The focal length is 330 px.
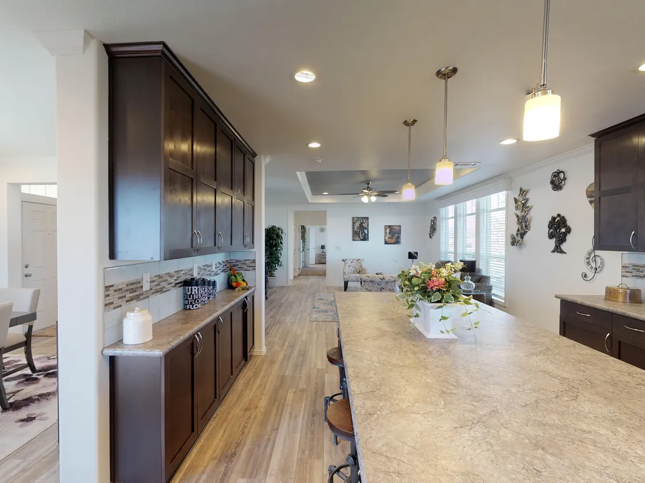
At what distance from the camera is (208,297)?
290 cm

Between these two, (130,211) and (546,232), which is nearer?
(130,211)

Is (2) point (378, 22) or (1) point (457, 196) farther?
(1) point (457, 196)

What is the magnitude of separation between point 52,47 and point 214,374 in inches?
92.7

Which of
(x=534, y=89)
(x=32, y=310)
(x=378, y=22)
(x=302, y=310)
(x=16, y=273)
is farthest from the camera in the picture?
(x=302, y=310)

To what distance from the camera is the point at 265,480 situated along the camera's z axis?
195 centimetres

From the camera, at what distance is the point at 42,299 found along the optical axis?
4.74 metres

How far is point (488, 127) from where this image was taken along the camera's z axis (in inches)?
120

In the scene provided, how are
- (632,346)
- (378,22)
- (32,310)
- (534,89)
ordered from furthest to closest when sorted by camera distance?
(32,310)
(632,346)
(378,22)
(534,89)

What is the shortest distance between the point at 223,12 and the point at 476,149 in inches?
128

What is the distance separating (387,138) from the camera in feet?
10.9

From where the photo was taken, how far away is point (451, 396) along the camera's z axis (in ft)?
3.86

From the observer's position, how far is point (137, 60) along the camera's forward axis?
1.71m

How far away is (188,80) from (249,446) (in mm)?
2494

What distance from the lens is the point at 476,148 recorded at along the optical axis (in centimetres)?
375

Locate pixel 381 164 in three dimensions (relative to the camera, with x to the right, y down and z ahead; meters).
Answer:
(0.79, -1.05, 4.49)

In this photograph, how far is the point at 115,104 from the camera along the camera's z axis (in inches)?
68.1

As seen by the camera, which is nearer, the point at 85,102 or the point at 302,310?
the point at 85,102

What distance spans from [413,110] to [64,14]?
221cm

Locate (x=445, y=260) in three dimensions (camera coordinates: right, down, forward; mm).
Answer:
(2967, 467, 8150)

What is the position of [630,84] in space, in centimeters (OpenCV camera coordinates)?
(200, -102, 224)

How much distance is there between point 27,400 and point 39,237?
2991 mm

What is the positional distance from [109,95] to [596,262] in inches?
188
